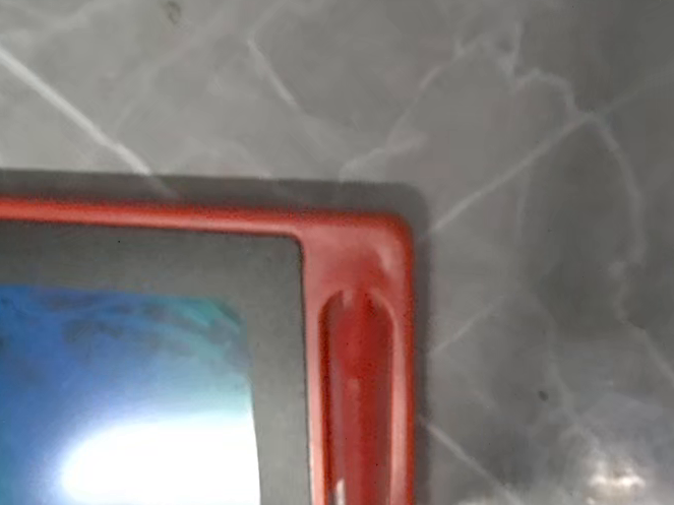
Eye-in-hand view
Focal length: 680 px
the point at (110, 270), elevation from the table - 0.0 centimetres
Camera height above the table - 9.5 centimetres
